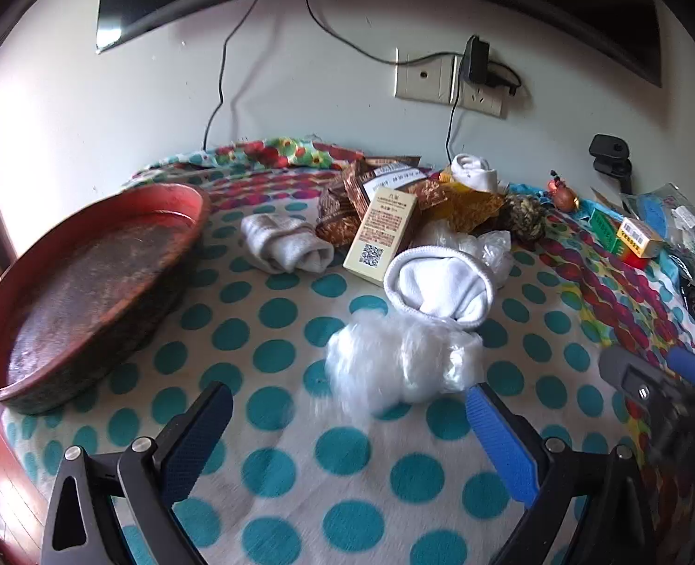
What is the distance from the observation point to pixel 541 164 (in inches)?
15.27

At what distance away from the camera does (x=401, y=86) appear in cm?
35.6

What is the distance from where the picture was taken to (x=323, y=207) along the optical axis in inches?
9.87

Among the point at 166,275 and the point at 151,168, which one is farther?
the point at 151,168

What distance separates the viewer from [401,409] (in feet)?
0.426

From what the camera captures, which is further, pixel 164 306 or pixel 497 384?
pixel 164 306

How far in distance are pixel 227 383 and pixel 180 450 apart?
0.078 metres

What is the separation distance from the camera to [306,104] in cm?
39.7

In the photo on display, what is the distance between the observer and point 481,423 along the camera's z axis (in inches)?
3.43

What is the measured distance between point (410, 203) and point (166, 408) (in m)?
0.192

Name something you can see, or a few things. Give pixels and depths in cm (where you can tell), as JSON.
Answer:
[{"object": "grey sock", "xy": [285, 242], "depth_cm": 19.5}, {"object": "beige box", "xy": [380, 235], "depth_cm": 18.1}, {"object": "red oval tray", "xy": [87, 279]}, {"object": "rolled white sock", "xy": [438, 288], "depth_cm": 14.5}]

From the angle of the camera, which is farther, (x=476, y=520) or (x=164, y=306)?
(x=164, y=306)

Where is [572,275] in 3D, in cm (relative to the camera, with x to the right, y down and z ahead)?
(22.2, -1.1, 21.9)

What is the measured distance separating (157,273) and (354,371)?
0.427ft

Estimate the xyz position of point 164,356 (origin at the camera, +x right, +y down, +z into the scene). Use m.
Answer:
(-0.114, 0.044, 0.147)

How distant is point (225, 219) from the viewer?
0.939ft

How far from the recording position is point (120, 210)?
0.299 meters

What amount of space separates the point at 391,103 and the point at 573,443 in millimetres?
465
